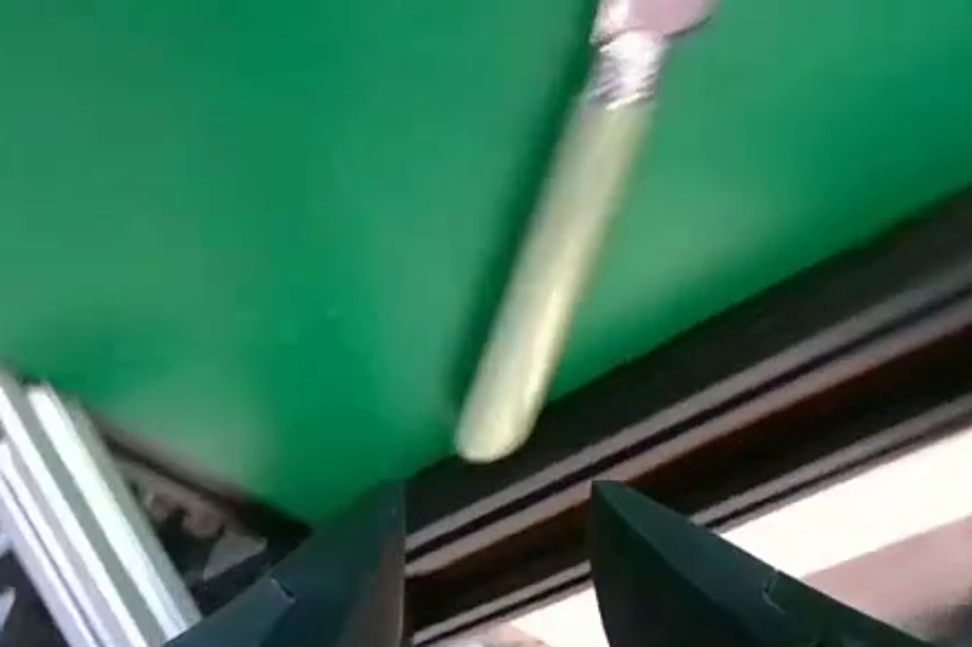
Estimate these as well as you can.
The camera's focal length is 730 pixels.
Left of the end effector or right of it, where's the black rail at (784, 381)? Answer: right
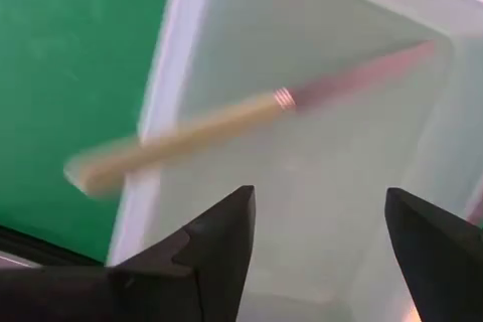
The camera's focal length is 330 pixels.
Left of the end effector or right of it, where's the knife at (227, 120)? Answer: left
